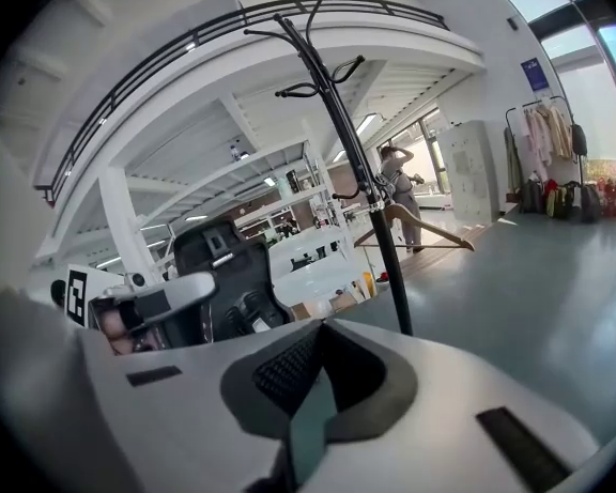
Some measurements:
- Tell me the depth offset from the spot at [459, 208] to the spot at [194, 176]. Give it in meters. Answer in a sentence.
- How much farther the spot at [194, 176] is than the spot at [459, 208] from the camera: 0.69 m.
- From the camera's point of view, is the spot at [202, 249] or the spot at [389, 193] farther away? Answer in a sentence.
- Of the spot at [389, 193] and the spot at [202, 249], the one farther from the camera is the spot at [389, 193].
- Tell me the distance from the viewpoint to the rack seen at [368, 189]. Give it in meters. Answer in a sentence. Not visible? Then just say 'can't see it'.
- From the look of it, the rack seen at [368, 189] is 0.43 m from the camera.
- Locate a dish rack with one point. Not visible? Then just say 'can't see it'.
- can't see it
